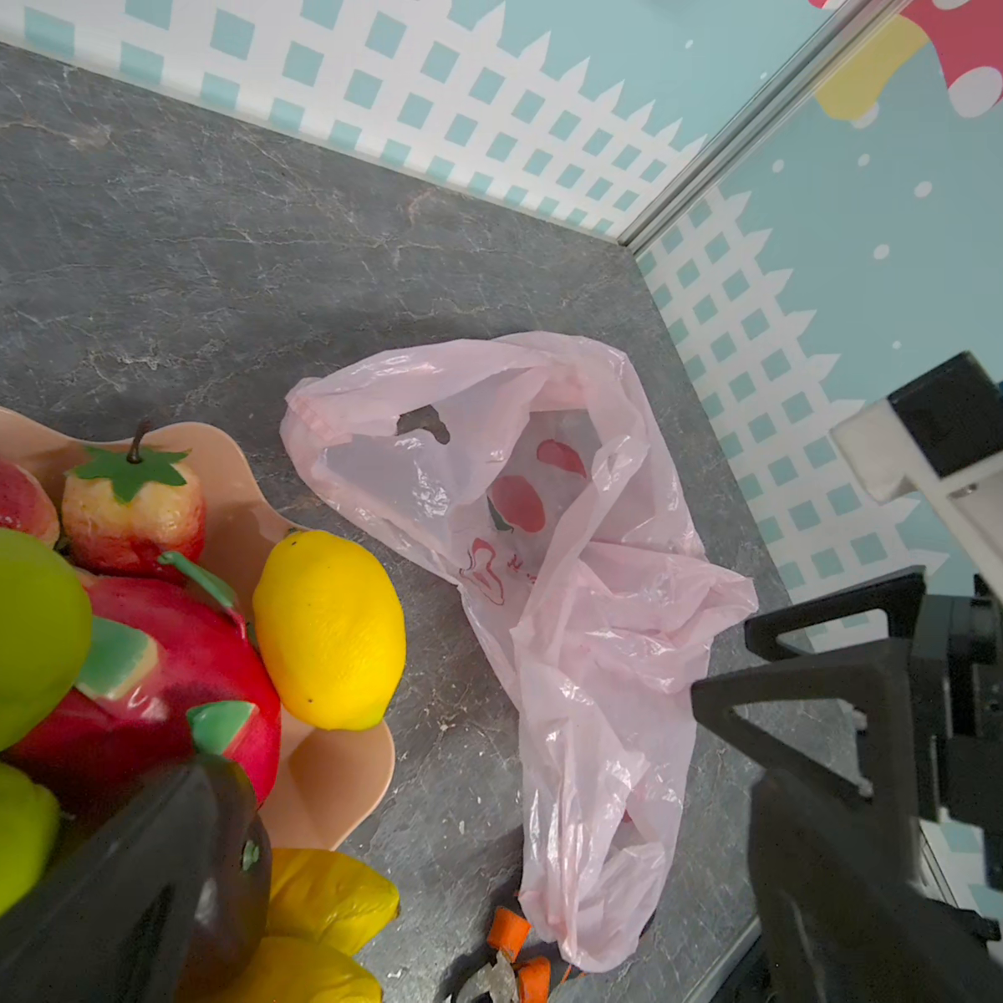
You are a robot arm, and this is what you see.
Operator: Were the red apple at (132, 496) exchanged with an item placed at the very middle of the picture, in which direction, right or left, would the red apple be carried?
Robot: right
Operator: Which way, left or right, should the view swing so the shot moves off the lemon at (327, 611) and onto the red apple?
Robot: left
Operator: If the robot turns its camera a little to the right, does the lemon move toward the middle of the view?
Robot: no
